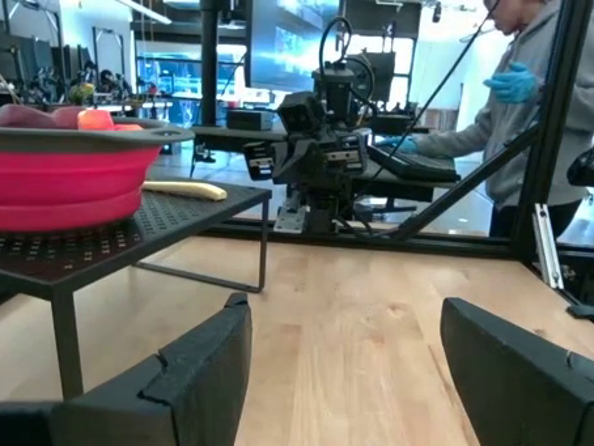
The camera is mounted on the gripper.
end effector to the pale yellow handle @ (187, 188) axial: 36 centimeters.
required lateral move for the bowl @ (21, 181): Left.
TCP lateral offset to the pale yellow handle @ (187, 188): Left 14 centimeters.
